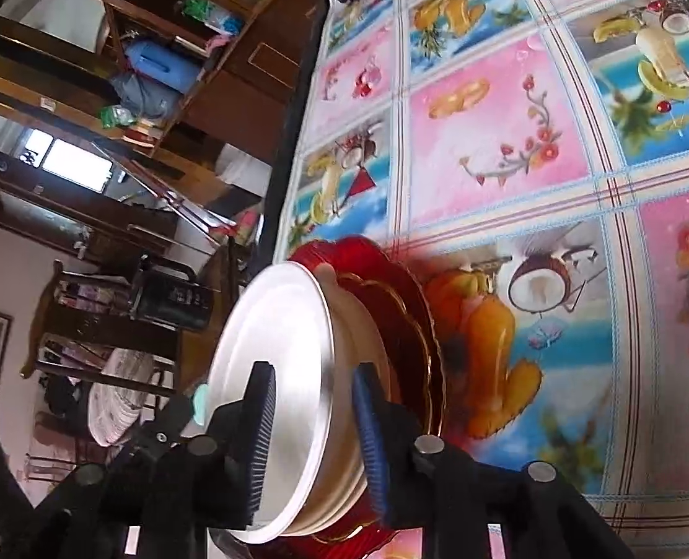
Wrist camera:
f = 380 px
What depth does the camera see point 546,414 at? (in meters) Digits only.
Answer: 0.149
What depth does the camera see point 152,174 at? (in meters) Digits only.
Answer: 2.028
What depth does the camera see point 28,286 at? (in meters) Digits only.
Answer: 3.366
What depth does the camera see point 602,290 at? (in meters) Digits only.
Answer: 0.147
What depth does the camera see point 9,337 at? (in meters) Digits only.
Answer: 3.156
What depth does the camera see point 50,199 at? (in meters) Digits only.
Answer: 2.734
